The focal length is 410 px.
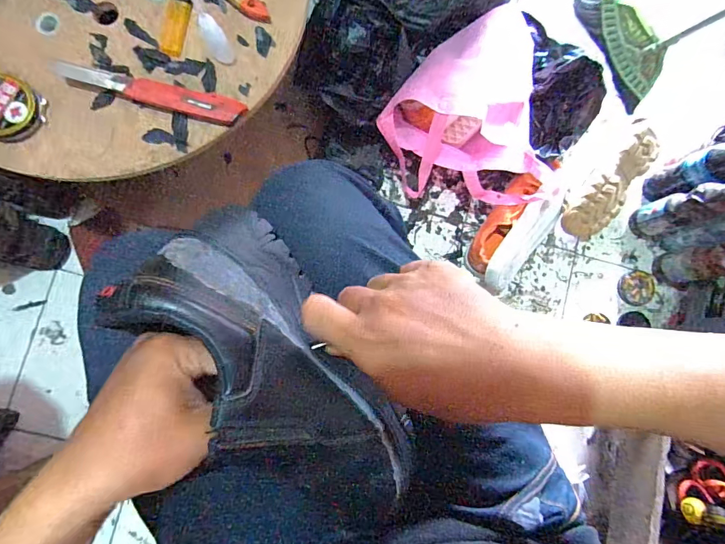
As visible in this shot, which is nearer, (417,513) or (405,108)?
(417,513)

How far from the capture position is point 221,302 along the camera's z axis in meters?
0.26

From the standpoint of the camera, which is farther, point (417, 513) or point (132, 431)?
point (417, 513)

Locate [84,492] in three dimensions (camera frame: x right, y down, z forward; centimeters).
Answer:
(-14.7, 11.8, 22.7)

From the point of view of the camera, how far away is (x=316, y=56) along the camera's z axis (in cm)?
76.4

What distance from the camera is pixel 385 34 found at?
74.8cm

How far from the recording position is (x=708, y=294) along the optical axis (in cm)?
77.0

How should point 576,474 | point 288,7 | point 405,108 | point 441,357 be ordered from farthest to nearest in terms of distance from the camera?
point 576,474, point 405,108, point 288,7, point 441,357

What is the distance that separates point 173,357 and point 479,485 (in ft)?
0.87

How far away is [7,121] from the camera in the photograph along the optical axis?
0.49 meters

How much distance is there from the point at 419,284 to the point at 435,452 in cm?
18.6

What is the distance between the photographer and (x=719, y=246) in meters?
0.72

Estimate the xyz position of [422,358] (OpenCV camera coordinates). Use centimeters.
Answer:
(3.4, 4.8, 22.7)

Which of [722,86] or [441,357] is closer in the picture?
[441,357]

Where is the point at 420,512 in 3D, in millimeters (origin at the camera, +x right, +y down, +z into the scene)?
(49, 199, 336)

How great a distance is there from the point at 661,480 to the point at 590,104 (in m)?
0.65

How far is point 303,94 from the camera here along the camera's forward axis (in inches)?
31.37

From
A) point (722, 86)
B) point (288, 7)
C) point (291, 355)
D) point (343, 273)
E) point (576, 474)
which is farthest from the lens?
point (722, 86)

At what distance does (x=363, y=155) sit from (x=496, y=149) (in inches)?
10.42

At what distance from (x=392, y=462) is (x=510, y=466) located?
116 millimetres

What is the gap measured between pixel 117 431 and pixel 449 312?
196 mm

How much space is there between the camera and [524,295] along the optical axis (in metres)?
0.85

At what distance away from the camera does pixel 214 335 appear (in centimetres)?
25.3
